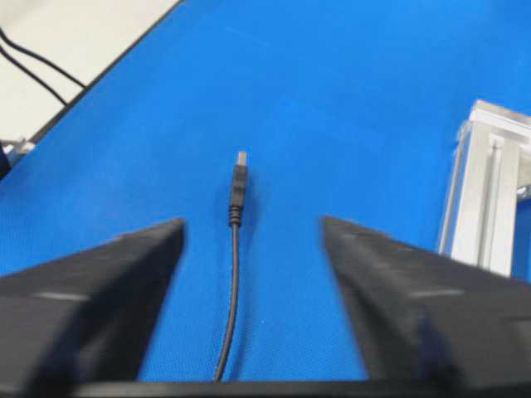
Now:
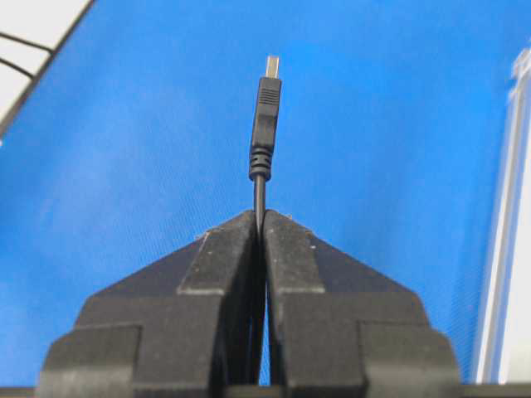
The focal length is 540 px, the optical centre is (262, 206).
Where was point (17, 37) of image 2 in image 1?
[57, 75]
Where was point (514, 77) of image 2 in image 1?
[458, 140]
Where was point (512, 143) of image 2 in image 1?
[452, 183]
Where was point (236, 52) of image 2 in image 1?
[236, 101]
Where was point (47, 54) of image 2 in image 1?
[81, 88]
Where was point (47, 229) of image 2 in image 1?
[64, 215]
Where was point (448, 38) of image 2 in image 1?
[406, 108]
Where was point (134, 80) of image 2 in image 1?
[150, 113]
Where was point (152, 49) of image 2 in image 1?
[167, 92]
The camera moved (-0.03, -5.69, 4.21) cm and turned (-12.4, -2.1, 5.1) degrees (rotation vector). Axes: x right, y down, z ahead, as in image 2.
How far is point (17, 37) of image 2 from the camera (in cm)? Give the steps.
In image 1: (57, 75)
Lens distortion: small
Without the rotation = (57, 75) rotated by (12.4, 2.1, -5.1) degrees = (48, -35)
Parallax in y = -35 − 37 = -72 px
Pixels from centre = -35 − 206 = -241 px
Depth = (focal length × move down − pixels from centre × move ahead) ÷ parallax = (540 × (-5.69) − (-241) × 4.21) ÷ (-72) = (-3072.6 − (-1014.61)) ÷ (-72) = -2057.99 ÷ (-72) = 28.6 cm
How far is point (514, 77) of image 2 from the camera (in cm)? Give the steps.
In image 1: (458, 140)
Lens distortion: small
Without the rotation = (458, 140) rotated by (12.4, 2.1, -5.1) degrees = (480, -5)
Parallax in y = -5 − 77 = -82 px
Pixels from centre = -5 − 206 = -211 px
Depth = (focal length × move down − pixels from centre × move ahead) ÷ parallax = (540 × (-5.69) − (-211) × 4.21) ÷ (-82) = (-3072.6 − (-888.31)) ÷ (-82) = -2184.29 ÷ (-82) = 26.6 cm
